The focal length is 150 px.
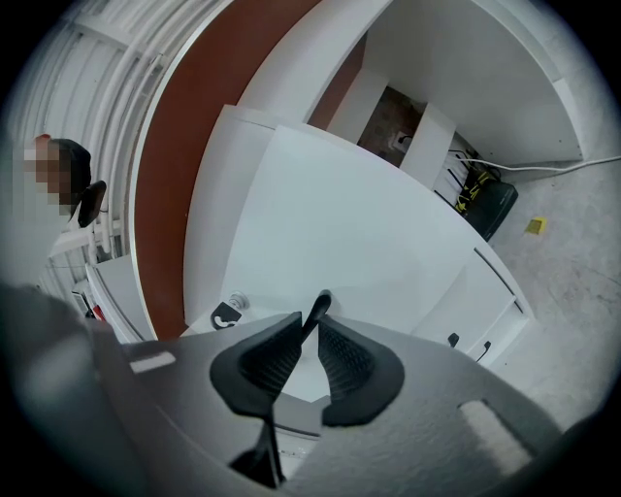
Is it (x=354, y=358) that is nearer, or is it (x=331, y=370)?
(x=354, y=358)

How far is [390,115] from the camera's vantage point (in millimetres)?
508

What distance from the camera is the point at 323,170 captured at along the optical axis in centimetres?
9.8

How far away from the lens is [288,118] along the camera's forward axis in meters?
0.093

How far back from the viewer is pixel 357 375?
0.061 meters

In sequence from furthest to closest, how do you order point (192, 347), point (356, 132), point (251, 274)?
point (356, 132) > point (251, 274) > point (192, 347)

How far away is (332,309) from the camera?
0.126 metres

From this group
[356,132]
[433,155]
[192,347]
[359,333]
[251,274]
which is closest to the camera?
[192,347]

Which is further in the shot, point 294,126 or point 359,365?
point 294,126

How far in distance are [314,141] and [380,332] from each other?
0.439 ft

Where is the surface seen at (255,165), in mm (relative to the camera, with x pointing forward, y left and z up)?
(105, 44, 62)

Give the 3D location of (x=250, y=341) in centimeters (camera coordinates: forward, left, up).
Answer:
(6.3, 3.1, -5.0)

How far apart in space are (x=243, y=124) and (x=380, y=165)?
117mm

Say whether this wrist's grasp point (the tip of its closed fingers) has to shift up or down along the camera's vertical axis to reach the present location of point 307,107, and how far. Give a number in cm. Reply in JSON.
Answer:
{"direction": "up", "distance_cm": 15.9}

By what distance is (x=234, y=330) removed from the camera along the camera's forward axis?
7.1 cm

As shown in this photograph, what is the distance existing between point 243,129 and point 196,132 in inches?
1.95

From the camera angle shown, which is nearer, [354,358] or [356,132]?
[354,358]

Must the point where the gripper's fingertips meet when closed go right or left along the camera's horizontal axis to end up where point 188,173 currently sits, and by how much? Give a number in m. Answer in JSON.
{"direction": "left", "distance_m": 0.118}

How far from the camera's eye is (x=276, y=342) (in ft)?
0.241

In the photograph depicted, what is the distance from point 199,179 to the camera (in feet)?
0.418

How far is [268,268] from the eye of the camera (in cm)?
12.8

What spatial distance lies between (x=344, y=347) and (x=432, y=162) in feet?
2.107

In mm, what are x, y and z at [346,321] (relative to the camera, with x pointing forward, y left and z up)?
(91, -24, -54)

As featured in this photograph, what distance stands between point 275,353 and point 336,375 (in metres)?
0.049

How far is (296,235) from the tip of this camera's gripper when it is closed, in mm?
59

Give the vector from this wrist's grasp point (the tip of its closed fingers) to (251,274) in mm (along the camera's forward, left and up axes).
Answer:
(23, 48, 24)

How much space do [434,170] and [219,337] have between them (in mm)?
683
